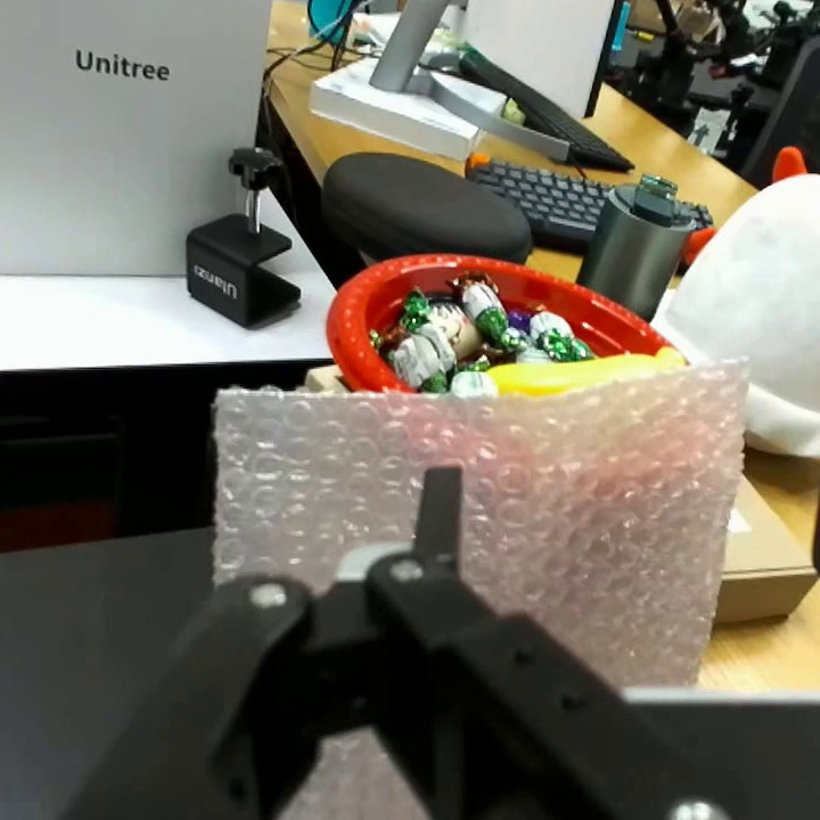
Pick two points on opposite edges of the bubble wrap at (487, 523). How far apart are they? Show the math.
True size ≈ 18.9 cm
Edges: (216, 523), (726, 523)
Size in pixels = 726 − 216 = 510 px
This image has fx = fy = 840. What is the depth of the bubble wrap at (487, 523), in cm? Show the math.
Distance = focal length × true size / size in pixels = 840 × 18.9 / 510 = 31.1 cm
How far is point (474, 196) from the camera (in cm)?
80.6
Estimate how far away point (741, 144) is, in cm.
189.8
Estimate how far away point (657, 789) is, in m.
0.072
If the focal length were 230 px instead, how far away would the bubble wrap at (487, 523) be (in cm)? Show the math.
Distance = focal length × true size / size in pixels = 230 × 18.9 / 510 = 8.5 cm
